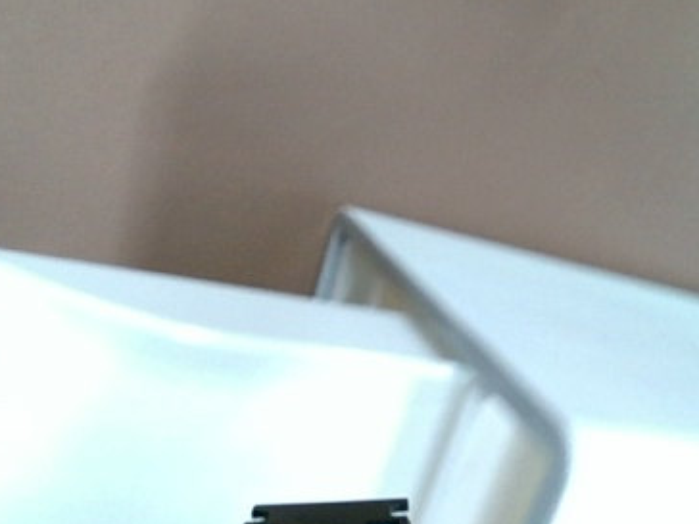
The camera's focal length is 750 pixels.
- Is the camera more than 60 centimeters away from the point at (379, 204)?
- no
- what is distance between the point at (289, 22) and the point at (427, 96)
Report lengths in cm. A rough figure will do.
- My estimate is 9 centimeters.
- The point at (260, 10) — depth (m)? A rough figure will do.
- About 0.42 meters from the camera.
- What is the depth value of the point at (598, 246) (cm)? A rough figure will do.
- The depth is 52 centimeters.
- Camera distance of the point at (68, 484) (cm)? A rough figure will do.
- 29 centimeters, roughly.
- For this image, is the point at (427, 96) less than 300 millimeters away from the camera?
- no
